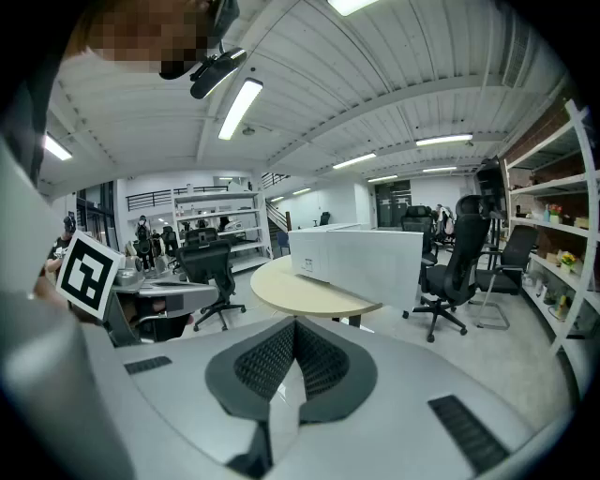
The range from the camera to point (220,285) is 1.3m.
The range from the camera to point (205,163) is 2.7m.
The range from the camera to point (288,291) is 0.6m.
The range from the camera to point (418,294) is 1.5m.
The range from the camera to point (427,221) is 1.7m.
